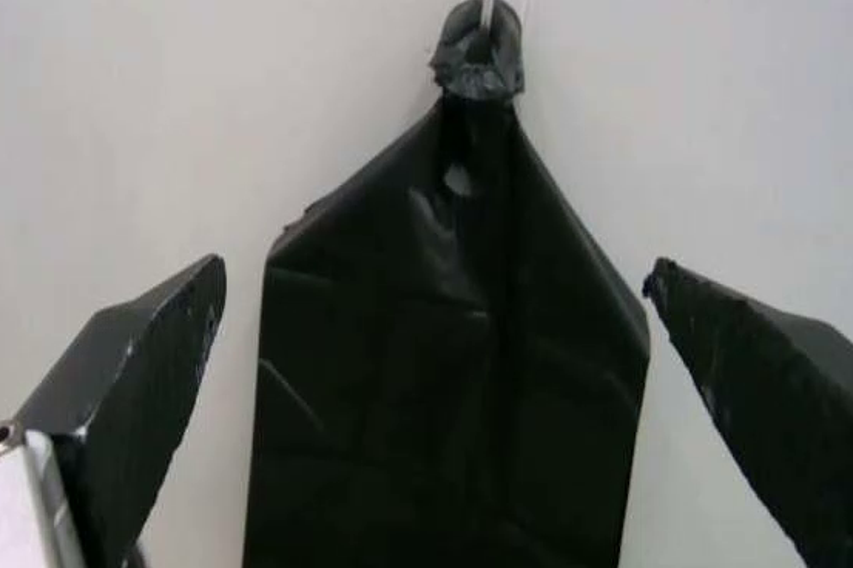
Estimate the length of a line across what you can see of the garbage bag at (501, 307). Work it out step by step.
Physical size ≈ 28.6 cm
Endpoints: (264, 290), (643, 318)
Apparent size = √((643 - 264)² + (318 - 290)²) = 380 px
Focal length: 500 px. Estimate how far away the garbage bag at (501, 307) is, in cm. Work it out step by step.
Distance from the camera = focal length · physical size / apparent size = 500 · 28.6 / 380 = 37.6 cm
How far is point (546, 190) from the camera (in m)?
0.366
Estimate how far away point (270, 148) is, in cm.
45.2
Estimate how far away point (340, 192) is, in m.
0.413
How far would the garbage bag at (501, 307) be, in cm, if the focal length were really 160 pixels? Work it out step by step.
Distance from the camera = focal length · physical size / apparent size = 160 · 28.6 / 380 = 12.0 cm
